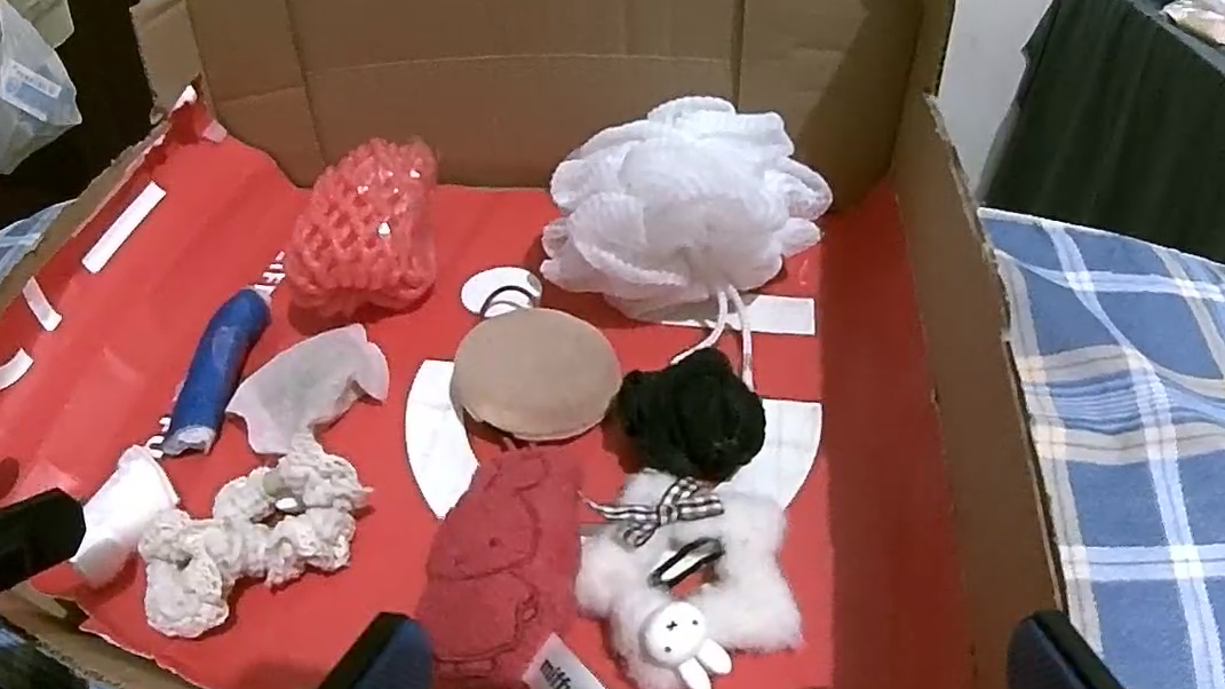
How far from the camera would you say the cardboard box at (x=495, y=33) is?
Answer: Close to 0.253 m.
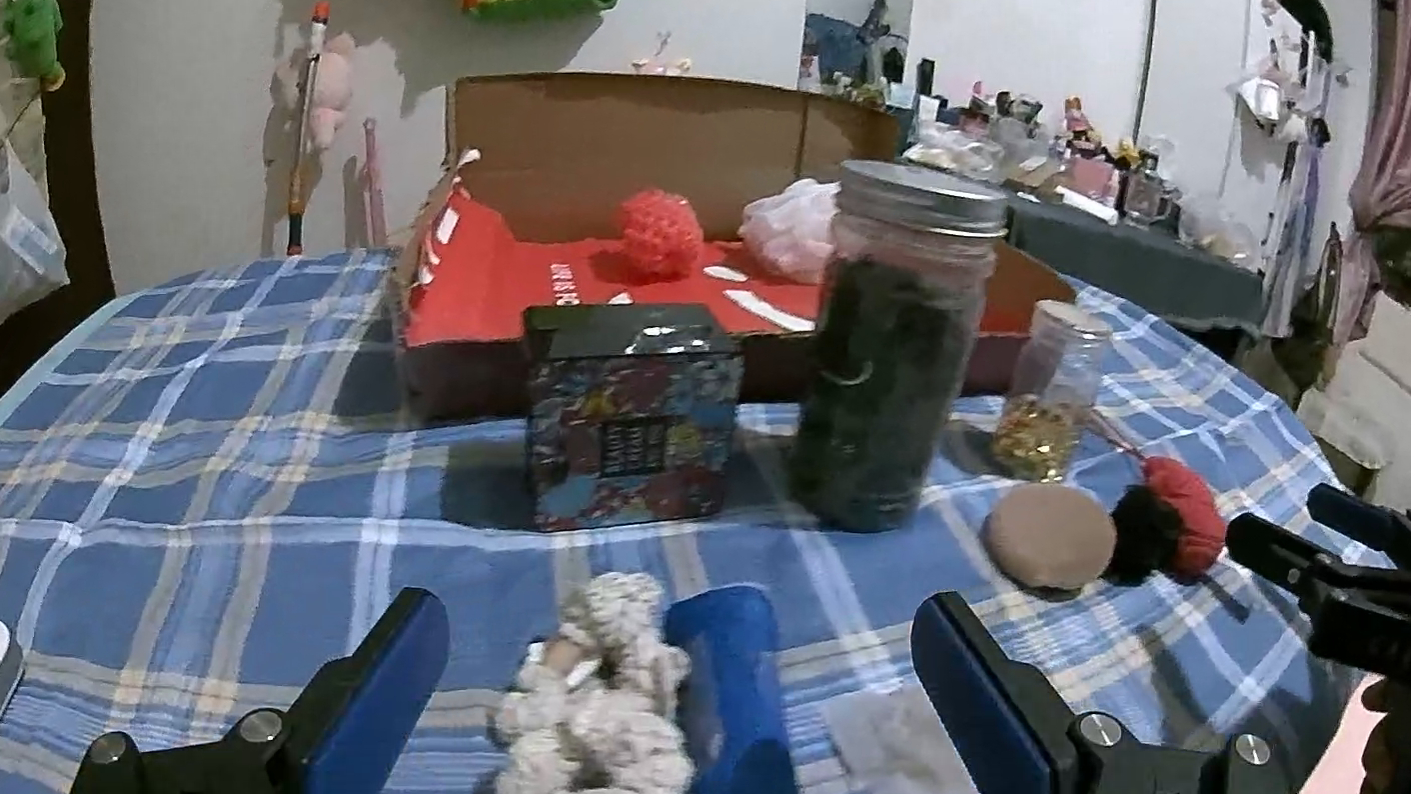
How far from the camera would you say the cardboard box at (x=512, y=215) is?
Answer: Close to 0.451 m.
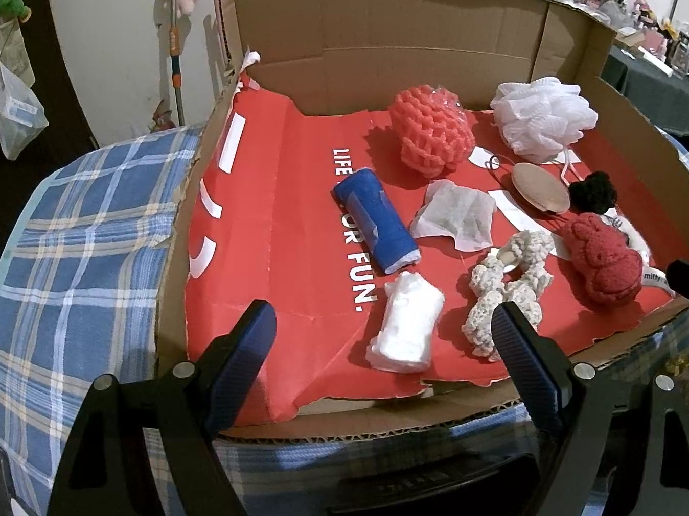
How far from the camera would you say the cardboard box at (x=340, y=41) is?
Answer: Close to 0.232 m.
